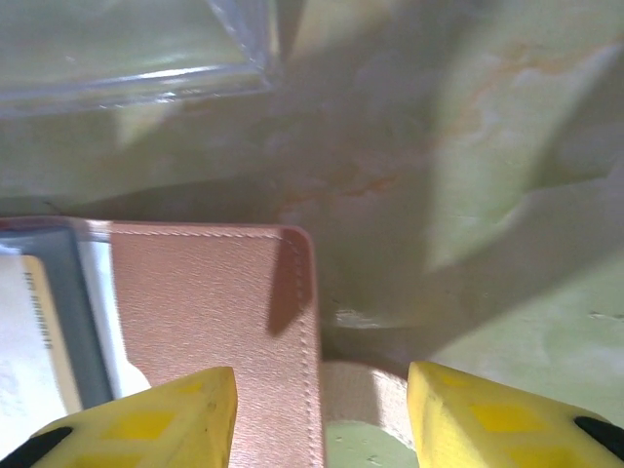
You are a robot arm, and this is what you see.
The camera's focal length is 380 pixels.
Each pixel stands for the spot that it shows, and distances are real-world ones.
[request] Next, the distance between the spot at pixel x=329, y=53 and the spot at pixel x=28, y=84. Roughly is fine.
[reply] Roughly 3 inches.
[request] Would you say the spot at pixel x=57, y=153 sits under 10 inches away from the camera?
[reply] yes
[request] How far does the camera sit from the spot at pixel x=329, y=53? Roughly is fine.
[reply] Estimated at 4 inches.
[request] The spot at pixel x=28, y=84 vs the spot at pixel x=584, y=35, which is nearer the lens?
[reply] The spot at pixel x=584, y=35 sits closer.
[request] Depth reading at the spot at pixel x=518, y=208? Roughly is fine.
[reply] 4 inches or so.
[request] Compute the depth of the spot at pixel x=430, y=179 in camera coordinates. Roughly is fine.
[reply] Maybe 4 inches.
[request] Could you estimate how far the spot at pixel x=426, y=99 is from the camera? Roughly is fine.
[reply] Somewhere near 4 inches.
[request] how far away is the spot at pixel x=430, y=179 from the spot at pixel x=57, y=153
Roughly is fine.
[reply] They're about 4 inches apart.
